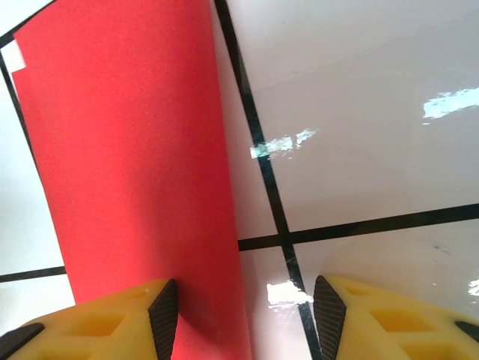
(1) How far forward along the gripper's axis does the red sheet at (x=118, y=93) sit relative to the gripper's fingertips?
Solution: About 4.0 cm along the axis.
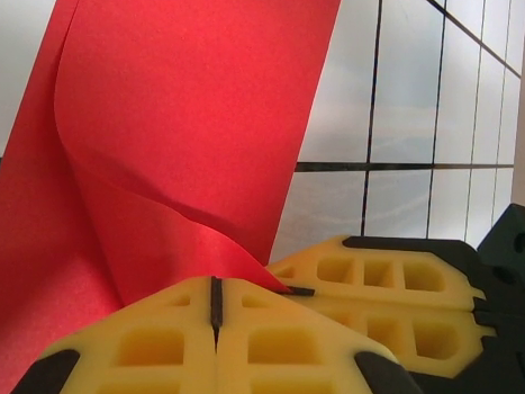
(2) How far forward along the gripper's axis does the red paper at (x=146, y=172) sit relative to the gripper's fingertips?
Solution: About 3.1 cm along the axis.
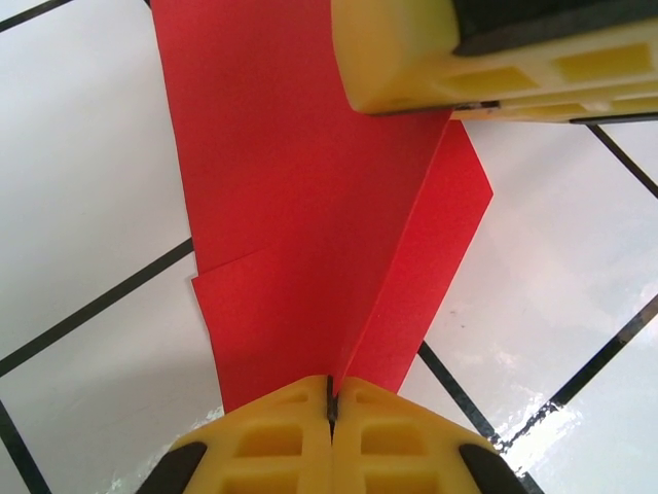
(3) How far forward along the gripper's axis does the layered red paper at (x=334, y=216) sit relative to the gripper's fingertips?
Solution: About 4.5 cm along the axis.
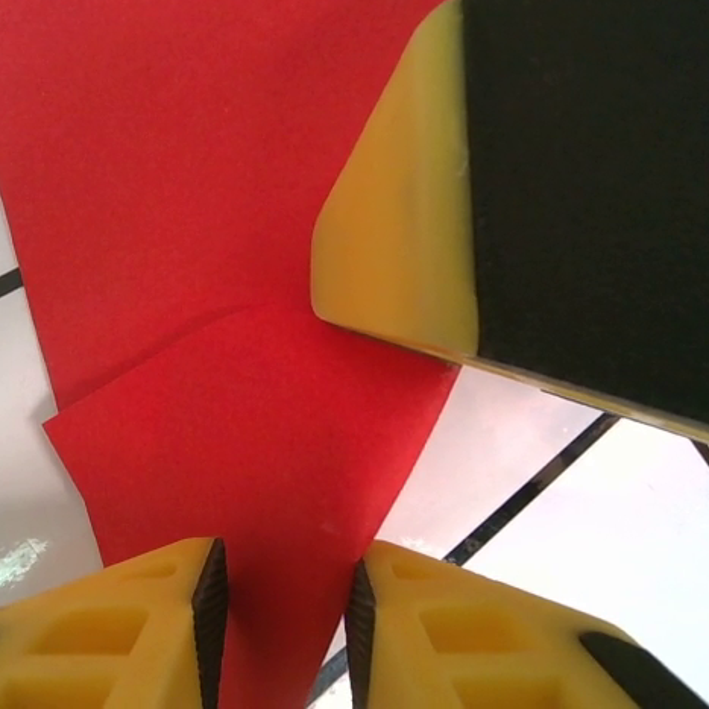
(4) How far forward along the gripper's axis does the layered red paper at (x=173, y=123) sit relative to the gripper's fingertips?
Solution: About 7.1 cm along the axis.
